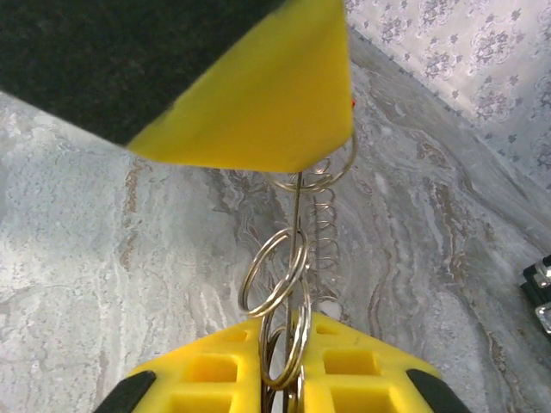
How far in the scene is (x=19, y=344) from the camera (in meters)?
0.205

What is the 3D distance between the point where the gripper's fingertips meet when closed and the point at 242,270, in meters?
0.186

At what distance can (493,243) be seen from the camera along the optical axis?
37.8 cm

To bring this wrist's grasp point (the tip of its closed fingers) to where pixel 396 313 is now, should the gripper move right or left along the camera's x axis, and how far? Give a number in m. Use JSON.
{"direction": "right", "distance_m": 0.102}

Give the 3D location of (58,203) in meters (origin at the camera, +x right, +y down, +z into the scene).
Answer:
(-0.177, -0.003, 0.270)

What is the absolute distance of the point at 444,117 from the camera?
0.536m

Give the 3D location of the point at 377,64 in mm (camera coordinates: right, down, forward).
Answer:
(180, -256, 598)

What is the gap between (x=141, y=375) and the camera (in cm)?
6.3

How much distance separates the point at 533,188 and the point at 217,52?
1.880 ft

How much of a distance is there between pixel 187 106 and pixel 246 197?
28.2 cm

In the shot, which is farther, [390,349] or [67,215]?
[67,215]

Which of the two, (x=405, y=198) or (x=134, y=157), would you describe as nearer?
(x=134, y=157)

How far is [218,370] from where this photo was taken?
0.073 metres

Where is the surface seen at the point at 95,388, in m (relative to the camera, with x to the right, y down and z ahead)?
(-0.109, 0.110, 0.202)

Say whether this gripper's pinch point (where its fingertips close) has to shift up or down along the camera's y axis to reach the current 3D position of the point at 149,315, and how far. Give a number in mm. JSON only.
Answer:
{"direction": "down", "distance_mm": 41}

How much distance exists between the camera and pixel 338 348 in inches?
2.84

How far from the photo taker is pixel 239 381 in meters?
0.062

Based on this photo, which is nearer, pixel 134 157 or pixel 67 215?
pixel 67 215

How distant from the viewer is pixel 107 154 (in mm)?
314

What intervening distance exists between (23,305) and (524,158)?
0.637m

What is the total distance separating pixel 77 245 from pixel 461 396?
0.316 m

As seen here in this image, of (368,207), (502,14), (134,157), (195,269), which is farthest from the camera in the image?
(502,14)

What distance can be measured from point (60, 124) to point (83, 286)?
0.176 meters

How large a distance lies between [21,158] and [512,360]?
45.9 cm

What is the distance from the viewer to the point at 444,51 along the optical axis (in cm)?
56.0

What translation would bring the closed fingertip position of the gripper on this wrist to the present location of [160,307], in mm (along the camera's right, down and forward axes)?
(-85, 37, 148)

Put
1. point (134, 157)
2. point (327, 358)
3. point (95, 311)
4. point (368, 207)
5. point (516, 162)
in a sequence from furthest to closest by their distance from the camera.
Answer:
point (516, 162)
point (368, 207)
point (134, 157)
point (95, 311)
point (327, 358)
